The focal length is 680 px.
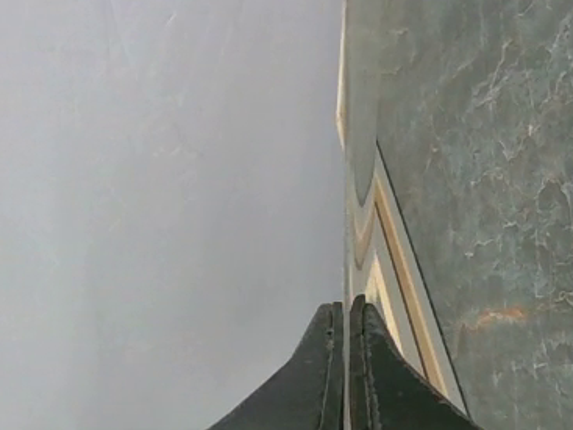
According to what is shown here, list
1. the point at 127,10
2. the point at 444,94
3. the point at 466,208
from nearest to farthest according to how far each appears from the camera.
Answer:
the point at 466,208 → the point at 444,94 → the point at 127,10

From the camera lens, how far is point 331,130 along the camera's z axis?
0.584 m

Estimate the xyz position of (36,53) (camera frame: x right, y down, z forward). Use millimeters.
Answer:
(-198, -128, 568)

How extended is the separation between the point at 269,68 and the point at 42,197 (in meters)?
0.217

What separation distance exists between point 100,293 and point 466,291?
39.0 centimetres

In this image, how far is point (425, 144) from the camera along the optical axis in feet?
1.160

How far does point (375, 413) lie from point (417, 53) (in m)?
0.315

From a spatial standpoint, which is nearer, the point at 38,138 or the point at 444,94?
the point at 444,94

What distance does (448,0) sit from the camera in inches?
12.08

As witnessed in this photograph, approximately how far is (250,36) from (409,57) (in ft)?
0.710

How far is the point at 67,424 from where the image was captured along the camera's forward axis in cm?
61.4

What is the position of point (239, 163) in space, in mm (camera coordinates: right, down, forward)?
(-38, -44, 586)

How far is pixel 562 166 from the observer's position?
197 mm

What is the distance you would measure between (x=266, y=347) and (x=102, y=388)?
5.83 inches

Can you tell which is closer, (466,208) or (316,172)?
(466,208)

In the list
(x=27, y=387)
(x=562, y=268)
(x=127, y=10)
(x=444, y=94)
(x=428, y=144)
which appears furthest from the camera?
(x=27, y=387)

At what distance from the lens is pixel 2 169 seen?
0.580 meters

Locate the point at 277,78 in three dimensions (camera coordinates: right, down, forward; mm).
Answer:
(-6, -114, 577)

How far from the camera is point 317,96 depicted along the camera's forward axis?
57.9cm

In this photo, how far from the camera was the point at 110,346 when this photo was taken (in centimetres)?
60.5

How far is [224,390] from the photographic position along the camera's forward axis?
61.5cm

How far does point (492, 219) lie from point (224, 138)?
1.173 feet

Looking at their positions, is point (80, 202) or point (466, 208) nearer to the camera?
point (466, 208)
